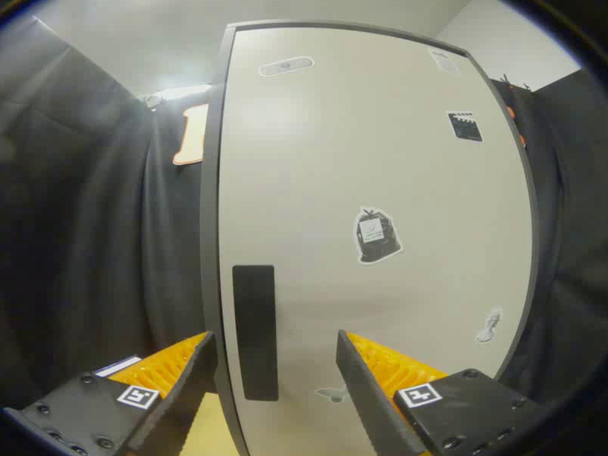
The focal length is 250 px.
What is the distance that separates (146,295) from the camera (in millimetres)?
727

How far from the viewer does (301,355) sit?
0.21 metres

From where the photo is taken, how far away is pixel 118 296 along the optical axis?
2.101 feet

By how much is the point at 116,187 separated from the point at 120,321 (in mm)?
541

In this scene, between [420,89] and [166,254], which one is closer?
[420,89]

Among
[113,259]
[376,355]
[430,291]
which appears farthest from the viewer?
[113,259]

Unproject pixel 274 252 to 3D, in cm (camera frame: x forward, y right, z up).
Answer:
(21.9, -2.6, -2.5)

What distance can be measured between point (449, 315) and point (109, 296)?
0.90 meters

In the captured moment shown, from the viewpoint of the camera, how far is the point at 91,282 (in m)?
0.56

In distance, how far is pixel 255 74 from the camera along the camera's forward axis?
0.761 ft

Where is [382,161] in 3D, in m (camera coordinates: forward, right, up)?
(0.214, 0.073, 0.070)

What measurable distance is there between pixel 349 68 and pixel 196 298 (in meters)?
0.81

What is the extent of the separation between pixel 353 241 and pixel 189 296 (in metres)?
0.72

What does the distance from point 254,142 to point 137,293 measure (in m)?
0.80

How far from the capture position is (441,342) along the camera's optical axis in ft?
0.68

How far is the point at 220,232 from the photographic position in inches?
8.96

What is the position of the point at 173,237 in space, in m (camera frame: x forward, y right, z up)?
(0.770, -0.444, -0.035)

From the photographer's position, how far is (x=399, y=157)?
8.42 inches

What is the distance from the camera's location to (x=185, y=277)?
2.465ft

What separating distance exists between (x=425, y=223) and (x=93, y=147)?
0.93 m

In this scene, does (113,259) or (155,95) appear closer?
(113,259)

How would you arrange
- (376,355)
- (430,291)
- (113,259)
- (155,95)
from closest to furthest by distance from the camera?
1. (376,355)
2. (430,291)
3. (113,259)
4. (155,95)

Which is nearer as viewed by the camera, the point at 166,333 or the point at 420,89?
the point at 420,89
